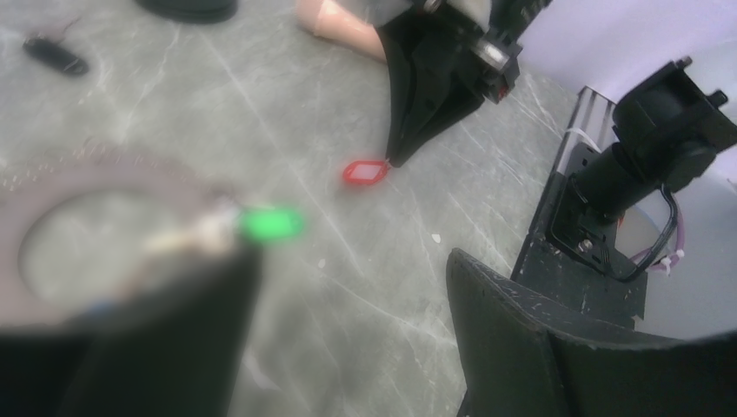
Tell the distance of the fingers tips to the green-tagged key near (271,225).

5.6 inches

